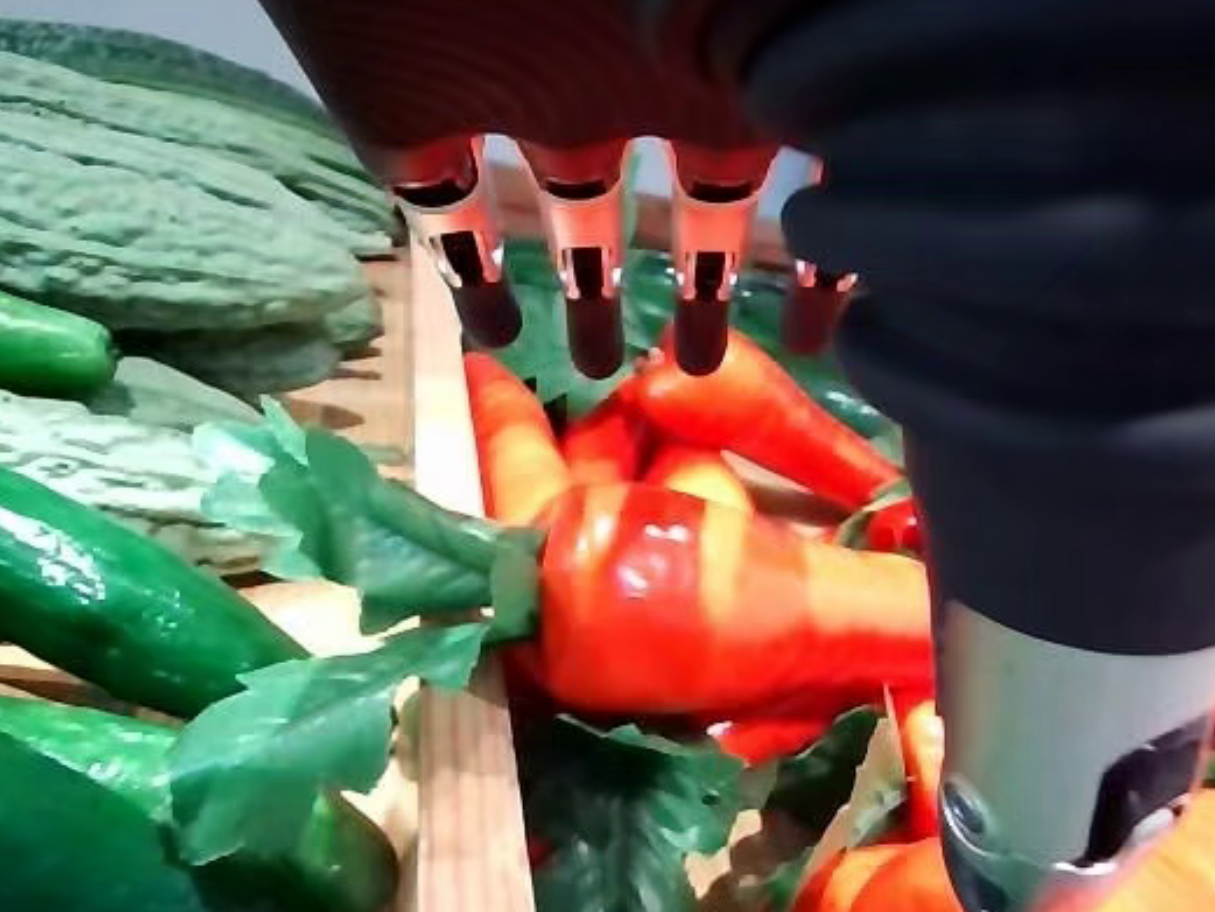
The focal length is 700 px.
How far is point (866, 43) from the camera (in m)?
0.05
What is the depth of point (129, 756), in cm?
11.6
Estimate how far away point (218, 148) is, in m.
0.29
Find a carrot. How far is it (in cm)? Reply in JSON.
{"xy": [794, 442], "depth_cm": 24.0}
